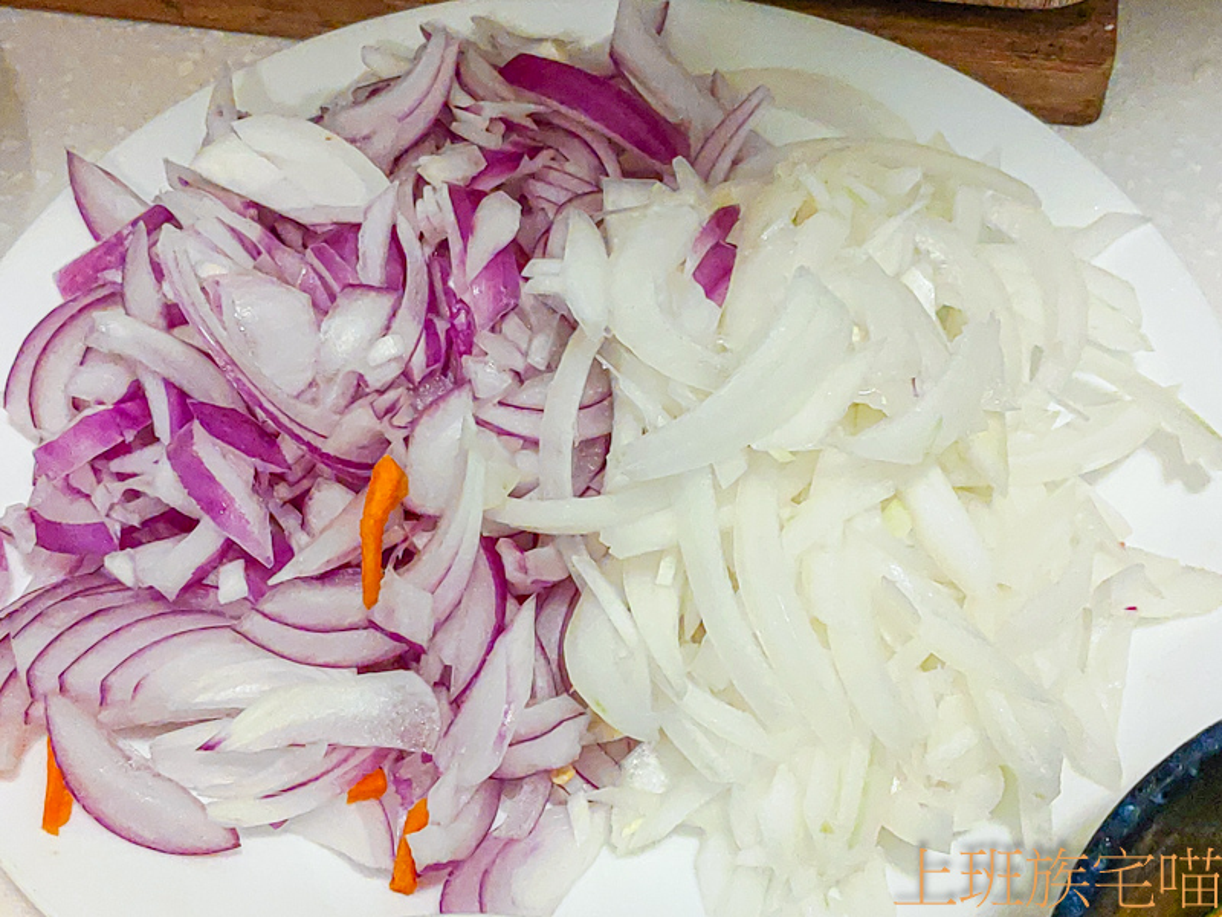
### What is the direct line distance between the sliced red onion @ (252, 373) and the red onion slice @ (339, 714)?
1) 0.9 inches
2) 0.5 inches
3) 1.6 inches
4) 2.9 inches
4) 2.9 inches

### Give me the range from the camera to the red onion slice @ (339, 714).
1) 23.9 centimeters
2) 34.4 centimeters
2) 34.4 centimeters

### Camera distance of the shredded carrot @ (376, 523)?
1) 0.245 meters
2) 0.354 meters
2) 0.354 meters

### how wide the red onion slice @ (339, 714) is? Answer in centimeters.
1.3 centimeters

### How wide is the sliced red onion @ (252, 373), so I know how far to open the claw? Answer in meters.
0.012 meters

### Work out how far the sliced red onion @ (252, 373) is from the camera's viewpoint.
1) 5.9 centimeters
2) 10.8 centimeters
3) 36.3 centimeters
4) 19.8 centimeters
3) 36.3 centimeters

